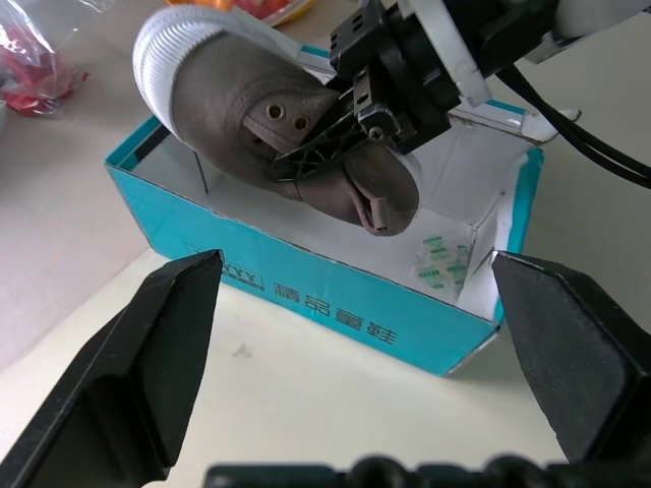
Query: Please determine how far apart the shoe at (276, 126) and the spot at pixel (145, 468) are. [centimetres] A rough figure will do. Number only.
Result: 14
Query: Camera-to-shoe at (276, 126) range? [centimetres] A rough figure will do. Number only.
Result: 17
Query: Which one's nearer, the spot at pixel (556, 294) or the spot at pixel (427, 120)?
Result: spot at pixel (556, 294)
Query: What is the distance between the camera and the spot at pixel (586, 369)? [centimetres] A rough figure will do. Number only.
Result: 7
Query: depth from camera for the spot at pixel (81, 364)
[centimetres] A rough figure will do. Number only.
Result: 6
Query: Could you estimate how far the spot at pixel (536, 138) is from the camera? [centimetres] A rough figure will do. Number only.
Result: 23
